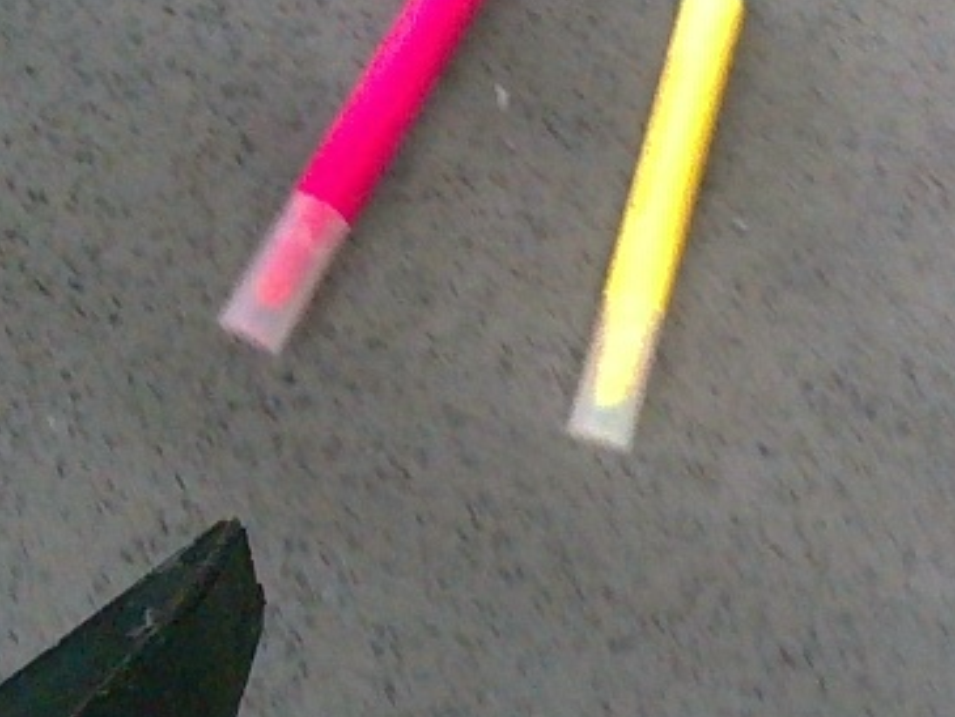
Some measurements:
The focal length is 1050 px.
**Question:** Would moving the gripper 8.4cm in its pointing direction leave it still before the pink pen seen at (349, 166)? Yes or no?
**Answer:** Yes.

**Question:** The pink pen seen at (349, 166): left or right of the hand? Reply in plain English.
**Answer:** From what I can see, left.

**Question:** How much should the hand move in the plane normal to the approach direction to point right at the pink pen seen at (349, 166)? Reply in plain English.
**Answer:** It's 6.6cm left and 2.5cm down in the gripper's frame.

